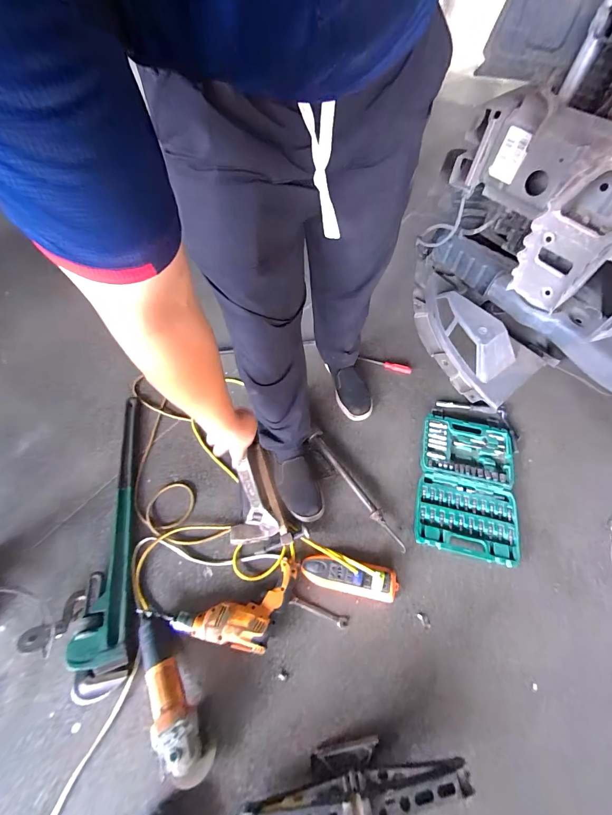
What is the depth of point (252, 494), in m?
0.74
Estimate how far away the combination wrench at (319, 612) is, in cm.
79.8
